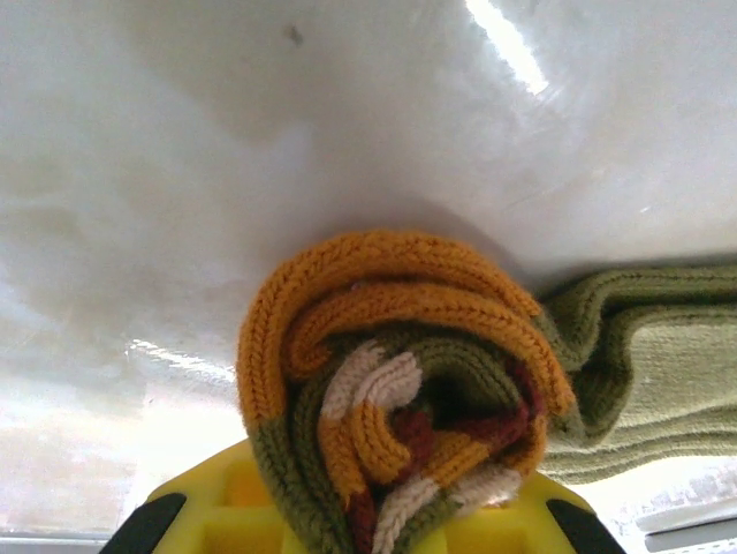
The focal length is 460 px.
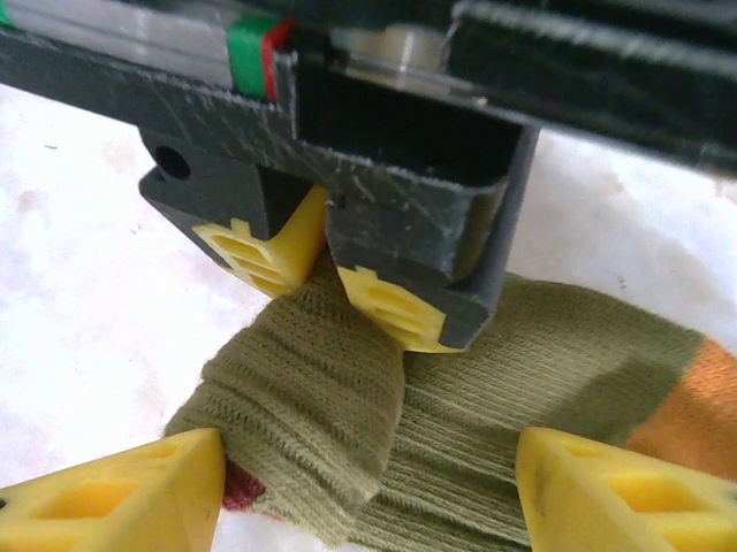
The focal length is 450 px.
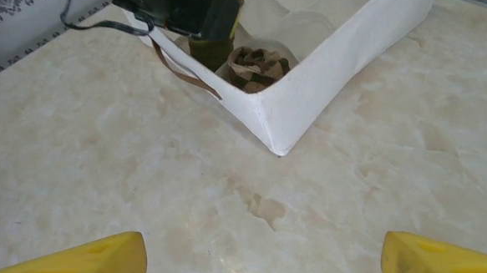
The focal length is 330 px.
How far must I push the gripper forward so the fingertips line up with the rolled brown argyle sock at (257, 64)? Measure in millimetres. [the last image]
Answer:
246
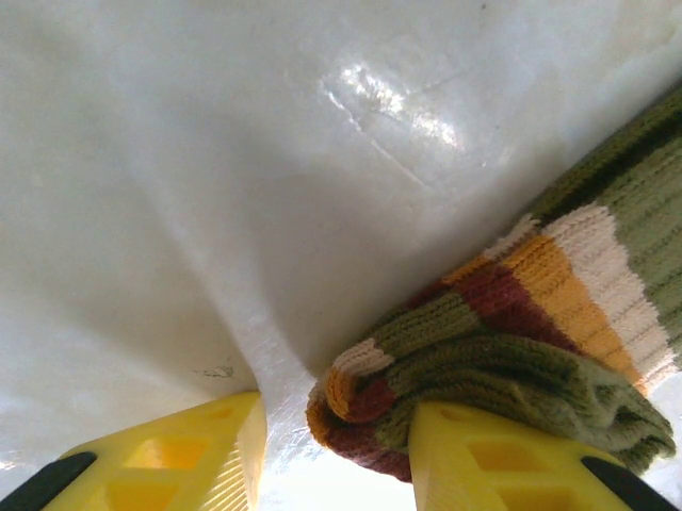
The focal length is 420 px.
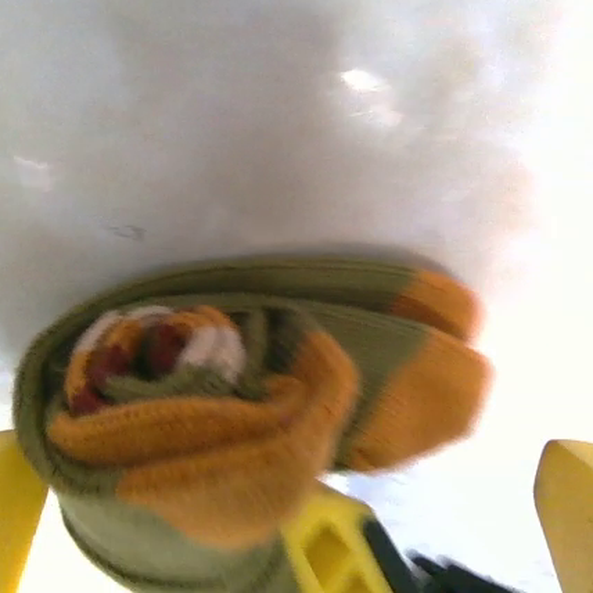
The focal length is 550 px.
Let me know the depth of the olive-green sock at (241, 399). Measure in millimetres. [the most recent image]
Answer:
96
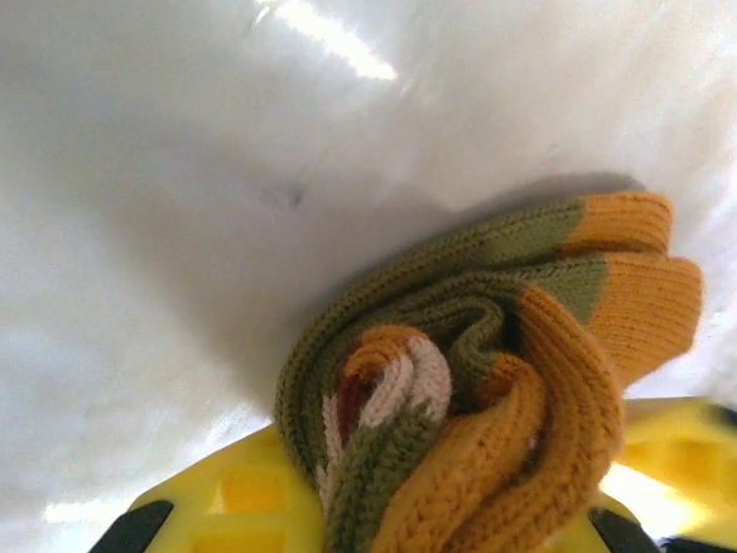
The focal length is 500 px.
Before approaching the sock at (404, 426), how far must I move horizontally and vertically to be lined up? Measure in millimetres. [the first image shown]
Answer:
right: 6 and up: 25
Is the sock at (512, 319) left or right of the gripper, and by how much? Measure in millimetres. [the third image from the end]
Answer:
right: 33
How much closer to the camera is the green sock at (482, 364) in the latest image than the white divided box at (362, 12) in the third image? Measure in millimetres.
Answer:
261
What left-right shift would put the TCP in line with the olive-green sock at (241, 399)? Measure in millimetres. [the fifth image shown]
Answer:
left: 9
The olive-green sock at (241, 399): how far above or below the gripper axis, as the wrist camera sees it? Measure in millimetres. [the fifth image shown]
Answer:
up: 9
